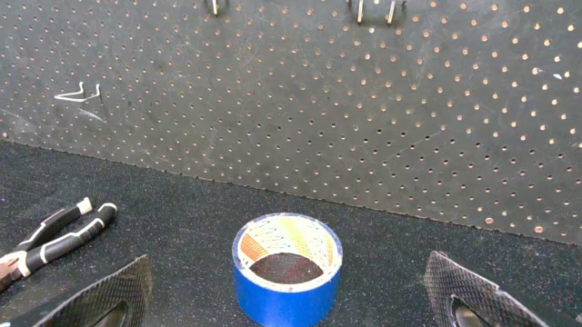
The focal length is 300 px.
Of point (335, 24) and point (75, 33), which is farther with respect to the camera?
point (75, 33)

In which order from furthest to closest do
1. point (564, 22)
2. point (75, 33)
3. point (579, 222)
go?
point (75, 33) > point (579, 222) > point (564, 22)

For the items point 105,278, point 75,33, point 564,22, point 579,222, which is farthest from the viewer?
point 75,33

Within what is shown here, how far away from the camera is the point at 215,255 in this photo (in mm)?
304

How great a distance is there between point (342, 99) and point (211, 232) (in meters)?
0.209

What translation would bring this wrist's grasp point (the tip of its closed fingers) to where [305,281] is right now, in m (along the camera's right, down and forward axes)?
(0.015, 0.078, 0.182)

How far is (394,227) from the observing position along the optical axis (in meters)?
0.351

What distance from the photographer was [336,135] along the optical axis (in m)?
0.350

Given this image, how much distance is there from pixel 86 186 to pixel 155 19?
0.235m

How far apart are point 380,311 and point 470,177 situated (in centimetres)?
18.2

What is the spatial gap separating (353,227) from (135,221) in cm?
25.4

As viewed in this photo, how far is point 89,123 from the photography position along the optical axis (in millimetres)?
436

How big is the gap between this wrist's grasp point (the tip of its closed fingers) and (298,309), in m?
0.148

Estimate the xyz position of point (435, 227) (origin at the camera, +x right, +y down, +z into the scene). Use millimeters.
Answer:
(174, 73, 353)

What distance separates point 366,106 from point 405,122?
0.045 m

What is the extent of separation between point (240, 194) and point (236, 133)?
0.082 m

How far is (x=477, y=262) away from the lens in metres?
0.309

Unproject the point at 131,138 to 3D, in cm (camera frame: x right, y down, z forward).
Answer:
(-22.8, -4.0, 42.9)

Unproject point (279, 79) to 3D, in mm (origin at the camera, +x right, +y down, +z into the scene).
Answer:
(-11, -99, 339)

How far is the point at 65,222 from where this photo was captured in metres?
0.330

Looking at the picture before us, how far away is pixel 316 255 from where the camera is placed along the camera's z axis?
0.961 ft

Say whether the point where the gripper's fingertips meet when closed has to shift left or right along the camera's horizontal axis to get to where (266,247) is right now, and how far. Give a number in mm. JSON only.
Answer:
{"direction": "left", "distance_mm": 22}

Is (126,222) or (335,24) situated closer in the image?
(335,24)

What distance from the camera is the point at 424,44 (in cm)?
28.8

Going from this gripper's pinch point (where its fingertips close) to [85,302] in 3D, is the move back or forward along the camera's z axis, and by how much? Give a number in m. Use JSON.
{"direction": "back", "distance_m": 0.033}

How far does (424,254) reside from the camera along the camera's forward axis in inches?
12.44

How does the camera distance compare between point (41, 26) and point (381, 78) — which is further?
point (41, 26)
